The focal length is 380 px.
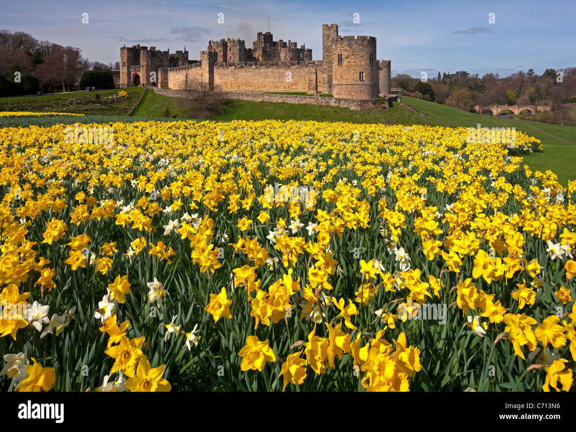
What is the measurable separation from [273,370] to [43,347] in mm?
1409

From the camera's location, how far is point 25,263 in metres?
2.19

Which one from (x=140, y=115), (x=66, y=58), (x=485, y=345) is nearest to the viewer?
(x=485, y=345)

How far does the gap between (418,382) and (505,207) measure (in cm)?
387

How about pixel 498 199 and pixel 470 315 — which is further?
pixel 498 199

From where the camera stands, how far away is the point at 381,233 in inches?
155

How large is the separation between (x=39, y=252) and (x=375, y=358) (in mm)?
3304

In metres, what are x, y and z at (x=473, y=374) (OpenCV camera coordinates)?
(1.12, 0.96, 2.27)

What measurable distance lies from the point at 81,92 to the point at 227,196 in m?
66.0

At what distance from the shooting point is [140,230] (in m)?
3.55

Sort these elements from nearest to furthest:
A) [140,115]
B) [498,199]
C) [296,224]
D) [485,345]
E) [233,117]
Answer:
[485,345]
[296,224]
[498,199]
[233,117]
[140,115]

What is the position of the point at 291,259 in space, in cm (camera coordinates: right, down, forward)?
(2, 33, 288)

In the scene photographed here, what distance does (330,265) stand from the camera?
224 cm

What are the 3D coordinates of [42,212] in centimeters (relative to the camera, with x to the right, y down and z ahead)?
(-293, -5, 451)

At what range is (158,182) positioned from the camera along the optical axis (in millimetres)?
6139

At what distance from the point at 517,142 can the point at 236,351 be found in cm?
1446

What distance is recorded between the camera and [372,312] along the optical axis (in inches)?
98.6

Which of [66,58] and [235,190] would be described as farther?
[66,58]

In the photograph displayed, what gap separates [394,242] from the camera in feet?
11.1

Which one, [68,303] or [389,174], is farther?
[389,174]

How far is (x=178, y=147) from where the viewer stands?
9469mm

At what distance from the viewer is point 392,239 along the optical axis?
11.0ft

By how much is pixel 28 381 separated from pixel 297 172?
5516 millimetres
